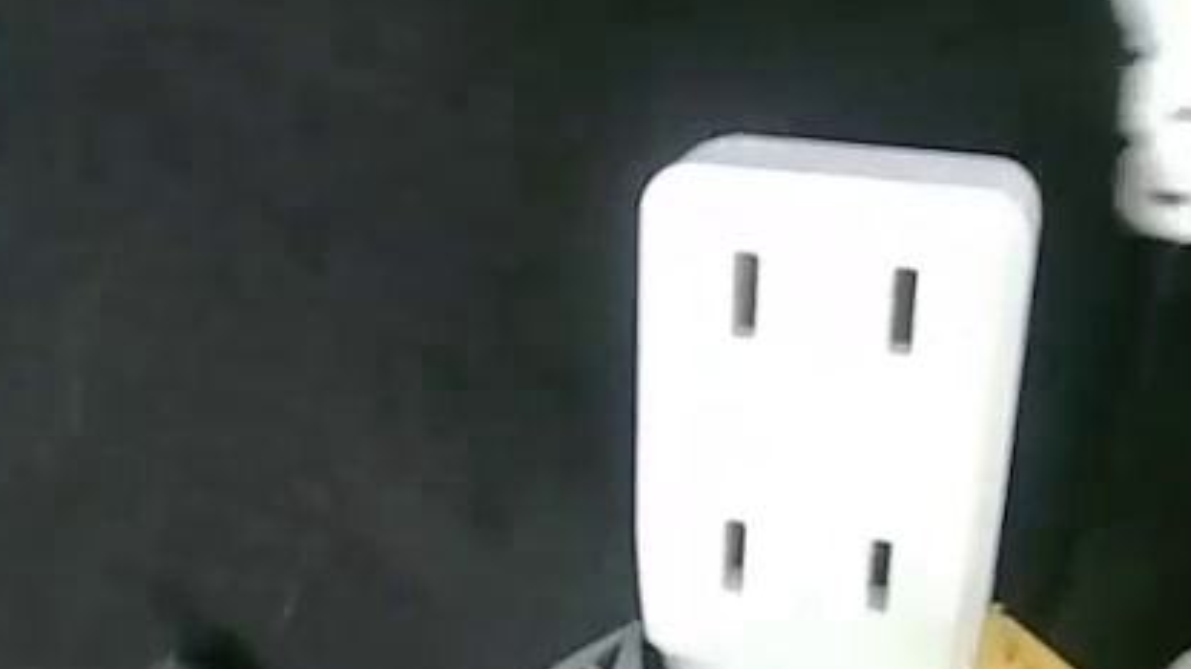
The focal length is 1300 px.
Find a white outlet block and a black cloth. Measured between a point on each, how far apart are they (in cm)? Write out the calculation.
White outlet block: at (836, 288), depth: about 10.4 cm
Black cloth: at (276, 101), depth: about 13.0 cm
Difference across the image: about 5.8 cm
Depth difference = 13.0 - 10.4 = 2.6 cm
Total distance = sqrt(difference across the image^2 + depth difference^2) = sqrt(5.8^2 + 2.6^2) = 6.4 cm
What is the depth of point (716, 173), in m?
0.103
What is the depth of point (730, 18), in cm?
12.2
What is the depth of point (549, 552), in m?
0.139
